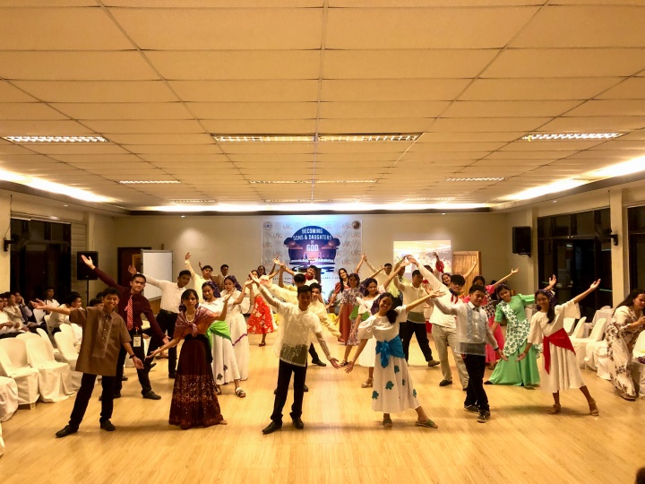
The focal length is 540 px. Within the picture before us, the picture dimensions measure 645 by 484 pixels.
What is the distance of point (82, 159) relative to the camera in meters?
6.76

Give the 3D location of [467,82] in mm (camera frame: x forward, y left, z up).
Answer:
(3879, -1048, 1152)

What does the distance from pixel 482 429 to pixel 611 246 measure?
6.29 meters

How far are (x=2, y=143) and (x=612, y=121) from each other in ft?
20.4

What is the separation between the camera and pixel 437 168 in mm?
7695

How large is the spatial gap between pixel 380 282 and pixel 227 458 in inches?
372

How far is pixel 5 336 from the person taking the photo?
6.80 metres

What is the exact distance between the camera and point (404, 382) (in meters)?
5.14

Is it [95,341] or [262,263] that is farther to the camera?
[262,263]

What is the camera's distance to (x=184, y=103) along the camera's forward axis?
4336mm

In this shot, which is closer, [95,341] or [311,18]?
[311,18]

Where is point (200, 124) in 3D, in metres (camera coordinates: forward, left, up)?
(5.00, 1.14, 1.10)

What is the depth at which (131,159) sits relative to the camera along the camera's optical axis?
22.3 feet

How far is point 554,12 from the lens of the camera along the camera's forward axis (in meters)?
2.76

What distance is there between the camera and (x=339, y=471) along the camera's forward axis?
4.15 meters

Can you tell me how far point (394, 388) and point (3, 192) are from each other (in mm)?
7431

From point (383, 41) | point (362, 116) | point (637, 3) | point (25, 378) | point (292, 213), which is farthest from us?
point (292, 213)

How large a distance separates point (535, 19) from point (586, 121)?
2604 millimetres

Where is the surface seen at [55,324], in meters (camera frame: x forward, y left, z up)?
(8.36, 4.18, -1.29)

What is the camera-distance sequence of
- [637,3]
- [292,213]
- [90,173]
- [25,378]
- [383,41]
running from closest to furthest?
[637,3], [383,41], [25,378], [90,173], [292,213]

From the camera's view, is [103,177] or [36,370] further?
[103,177]

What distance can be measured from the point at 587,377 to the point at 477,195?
521 cm

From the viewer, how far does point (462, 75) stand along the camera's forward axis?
372cm
